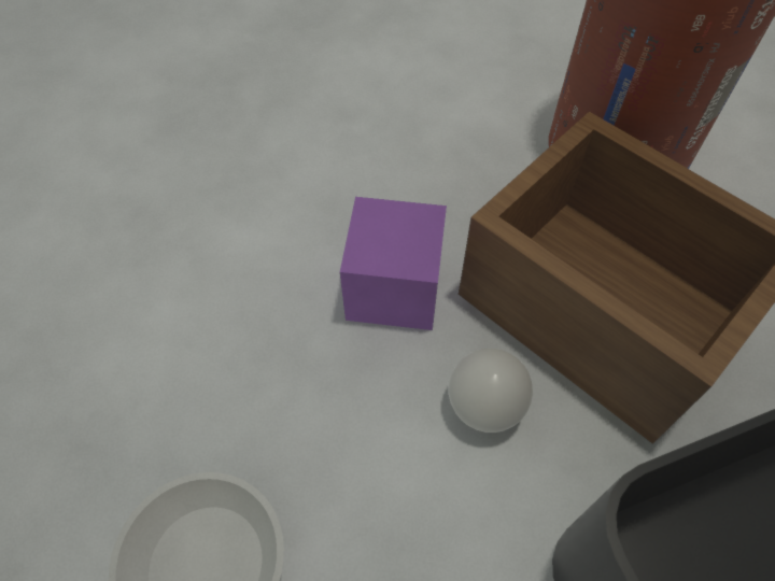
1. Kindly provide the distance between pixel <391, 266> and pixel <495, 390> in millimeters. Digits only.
58
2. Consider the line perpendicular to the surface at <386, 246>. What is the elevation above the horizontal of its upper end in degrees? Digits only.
90
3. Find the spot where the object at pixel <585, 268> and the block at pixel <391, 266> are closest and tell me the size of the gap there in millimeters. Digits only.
9
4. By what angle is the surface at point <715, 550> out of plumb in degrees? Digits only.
90
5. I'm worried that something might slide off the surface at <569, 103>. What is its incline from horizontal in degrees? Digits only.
90
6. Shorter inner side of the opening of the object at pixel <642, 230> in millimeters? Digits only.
59
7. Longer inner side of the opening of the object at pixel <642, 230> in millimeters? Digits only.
80
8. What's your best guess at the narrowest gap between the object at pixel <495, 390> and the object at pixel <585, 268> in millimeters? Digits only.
16
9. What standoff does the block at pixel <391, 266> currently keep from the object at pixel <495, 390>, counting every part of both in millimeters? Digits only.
23
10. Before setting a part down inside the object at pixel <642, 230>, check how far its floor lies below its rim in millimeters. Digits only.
45
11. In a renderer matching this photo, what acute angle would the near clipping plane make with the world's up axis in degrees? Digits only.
58
